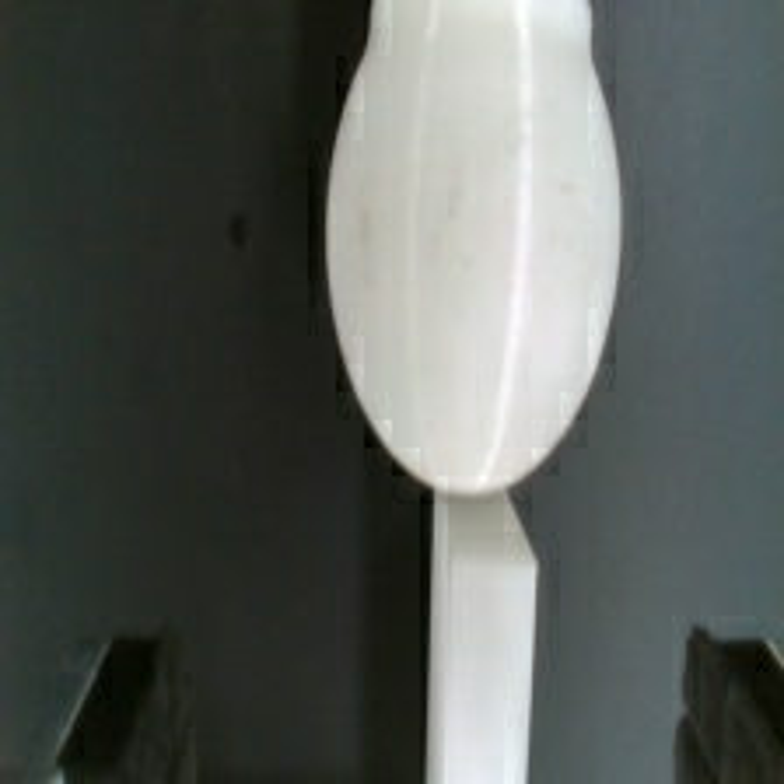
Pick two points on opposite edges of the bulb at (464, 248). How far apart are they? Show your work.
Physical size ~ 5.6 cm
Opposite edges: (327, 248), (617, 248)
Size in the image = 617 - 327 = 290 px
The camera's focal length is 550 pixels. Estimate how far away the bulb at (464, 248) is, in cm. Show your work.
Distance from the camera = focal length * physical size / size in the image = 550 * 5.6 / 290 = 10.6 cm
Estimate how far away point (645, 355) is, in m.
0.159
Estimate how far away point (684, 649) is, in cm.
17.3
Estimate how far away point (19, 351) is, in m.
0.148
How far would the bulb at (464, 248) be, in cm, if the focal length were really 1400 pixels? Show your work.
Distance from the camera = focal length * physical size / size in the image = 1400 * 5.6 / 290 = 27.0 cm
